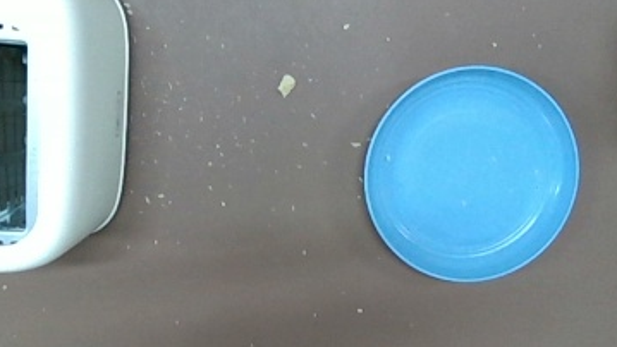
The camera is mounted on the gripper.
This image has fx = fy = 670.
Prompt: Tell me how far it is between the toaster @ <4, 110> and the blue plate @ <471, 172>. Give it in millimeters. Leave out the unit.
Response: 400

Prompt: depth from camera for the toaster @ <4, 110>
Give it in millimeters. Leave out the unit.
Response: 465

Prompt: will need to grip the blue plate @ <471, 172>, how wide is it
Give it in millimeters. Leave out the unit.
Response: 200

